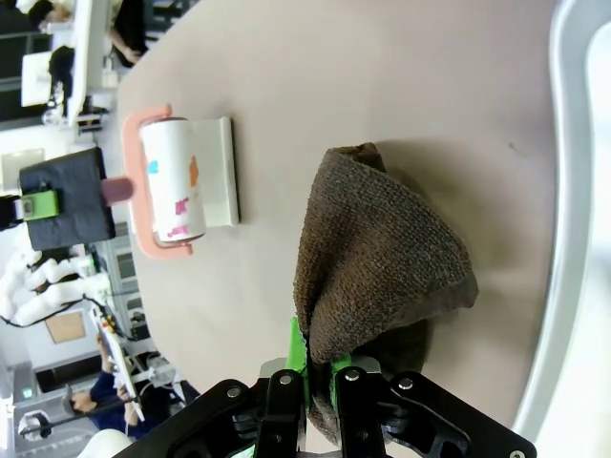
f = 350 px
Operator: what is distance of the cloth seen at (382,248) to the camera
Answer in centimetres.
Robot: 11.0 centimetres
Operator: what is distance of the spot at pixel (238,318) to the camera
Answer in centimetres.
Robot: 38.9 centimetres
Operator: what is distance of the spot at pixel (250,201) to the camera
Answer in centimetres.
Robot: 32.6 centimetres
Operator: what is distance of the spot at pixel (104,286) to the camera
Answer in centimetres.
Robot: 177.0 centimetres
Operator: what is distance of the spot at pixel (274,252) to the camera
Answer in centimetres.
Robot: 31.4 centimetres
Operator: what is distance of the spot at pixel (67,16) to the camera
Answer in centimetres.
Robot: 130.7 centimetres
